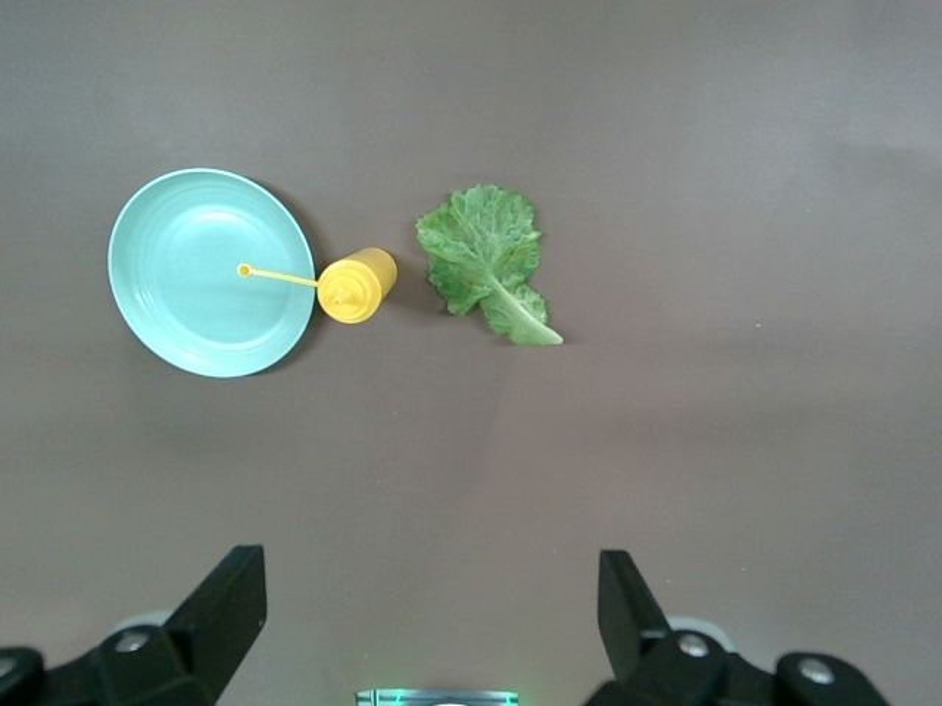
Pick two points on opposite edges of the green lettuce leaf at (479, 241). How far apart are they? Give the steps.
Actual size: about 13.8 cm
Edges: (469, 191), (499, 333)
Size in pixels = sqrt((499 - 469)^2 + (333 - 191)^2) = 145 px
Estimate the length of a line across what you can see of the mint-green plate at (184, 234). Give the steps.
Actual size: about 19.9 cm
Edges: (211, 169), (211, 375)
Size in pixels = 375 - 169 = 206 px
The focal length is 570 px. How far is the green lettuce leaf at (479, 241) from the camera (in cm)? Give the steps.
Depth = focal length * actual size / size in pixels = 570 * 13.8 / 145 = 54.2 cm
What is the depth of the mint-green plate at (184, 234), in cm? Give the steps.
Depth = focal length * actual size / size in pixels = 570 * 19.9 / 206 = 55.1 cm
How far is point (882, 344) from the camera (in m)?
0.575
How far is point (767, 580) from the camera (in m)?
0.642
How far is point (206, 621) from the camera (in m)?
0.117
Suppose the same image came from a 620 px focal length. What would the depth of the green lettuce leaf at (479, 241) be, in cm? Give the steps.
Depth = focal length * actual size / size in pixels = 620 * 13.8 / 145 = 59.0 cm
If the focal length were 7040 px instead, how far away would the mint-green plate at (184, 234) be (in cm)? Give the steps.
Depth = focal length * actual size / size in pixels = 7040 * 19.9 / 206 = 680.1 cm
